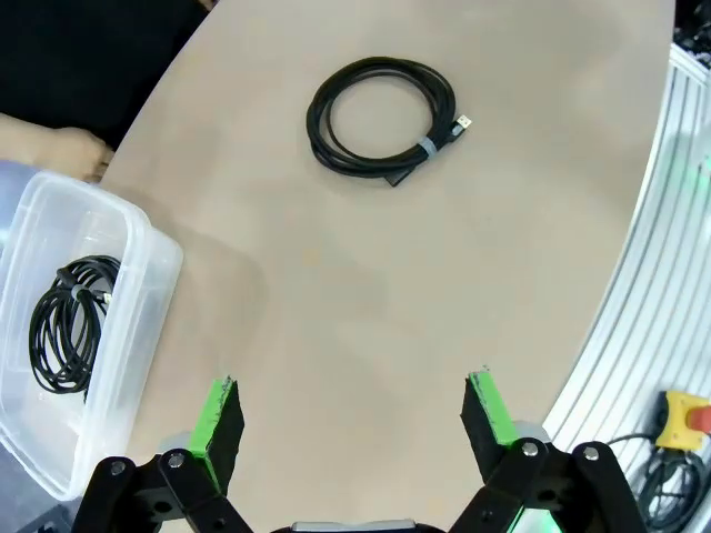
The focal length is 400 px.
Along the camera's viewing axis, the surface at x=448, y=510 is 14 inches out.
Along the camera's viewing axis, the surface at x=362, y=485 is 15 inches out.
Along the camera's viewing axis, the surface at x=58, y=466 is 14 inches out.
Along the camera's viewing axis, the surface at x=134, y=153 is 18 inches out.
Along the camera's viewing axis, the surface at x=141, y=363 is 15 inches out.
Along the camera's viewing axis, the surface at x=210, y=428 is 4 inches out.
